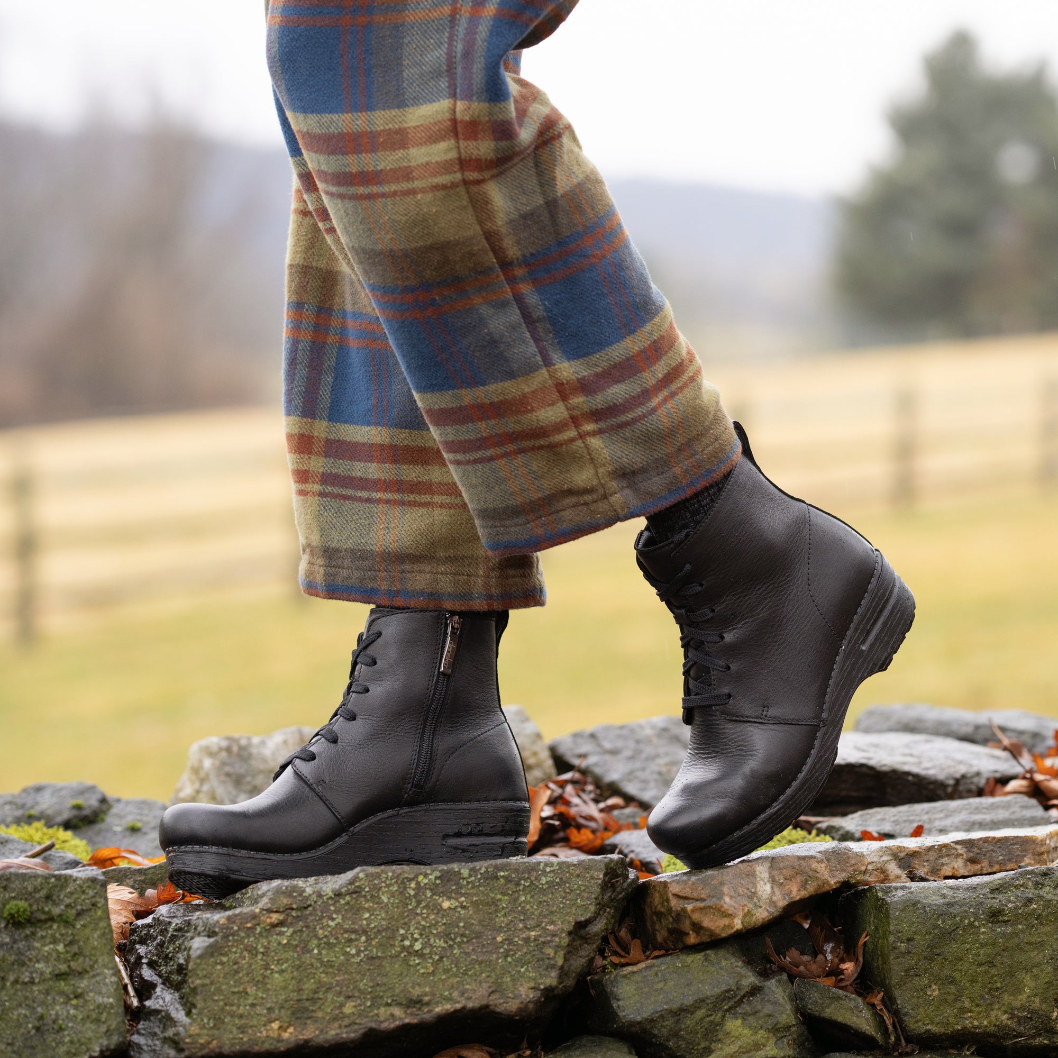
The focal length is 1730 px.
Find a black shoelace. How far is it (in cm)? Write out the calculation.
Location: (692, 640)
Edges: (677, 574), (709, 705)
Size in the image = sqrt((709 - 677)^2 + (705 - 574)^2) = 135 px
Actual size ≈ 9.9 cm
Distance = focal length * actual size / size in the image = 1730 * 9.9 / 135 = 126.9 cm
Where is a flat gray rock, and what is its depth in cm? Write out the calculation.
Location: (940, 817)
Edges: (815, 827), (1044, 810)
Size in the image = sqrt((1044 - 815)^2 + (827 - 810)^2) = 230 px
Actual size ≈ 20.8 cm
Distance = focal length * actual size / size in the image = 1730 * 20.8 / 230 = 156.5 cm
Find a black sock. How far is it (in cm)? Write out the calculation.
Location: (685, 512)
Edges: (654, 534), (730, 475)
Size in the image = sqrt((730 - 654)^2 + (534 - 475)^2) = 96 px
Actual size ≈ 6.9 cm
Distance = focal length * actual size / size in the image = 1730 * 6.9 / 96 = 124.3 cm
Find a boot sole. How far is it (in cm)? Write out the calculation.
Location: (365, 845)
Edges: (171, 877), (527, 823)
Size in the image = sqrt((527 - 171)^2 + (877 - 823)^2) = 360 px
Actual size ≈ 26.9 cm
Distance = focal length * actual size / size in the image = 1730 * 26.9 / 360 = 129.3 cm
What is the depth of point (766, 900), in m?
1.26
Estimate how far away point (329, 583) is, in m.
1.31
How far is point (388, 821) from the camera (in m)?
1.29
